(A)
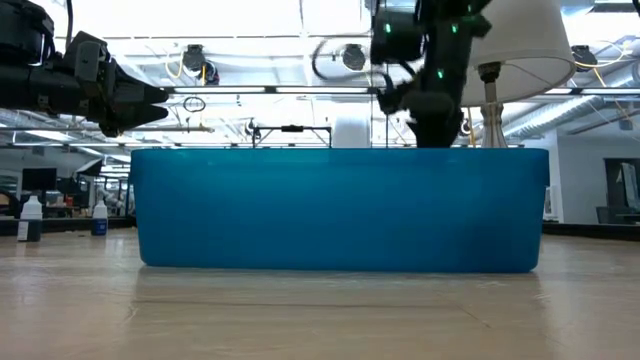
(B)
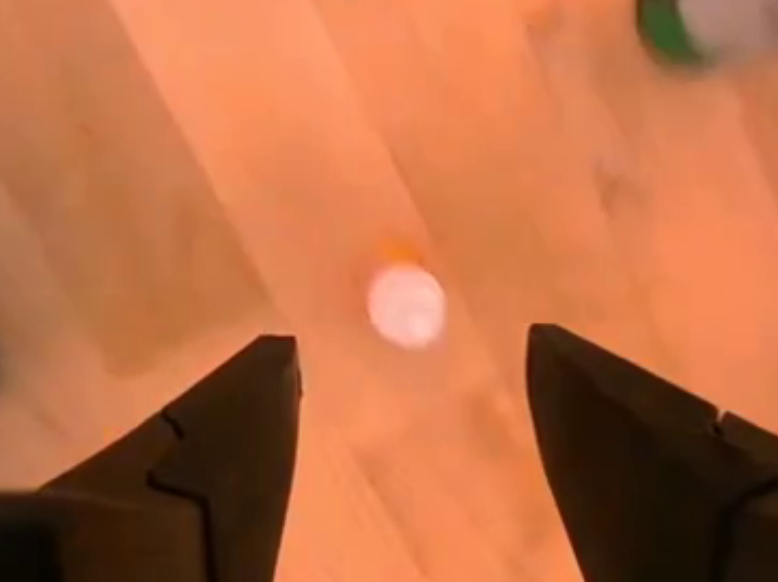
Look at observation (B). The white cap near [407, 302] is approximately 1.7 centimetres in width.
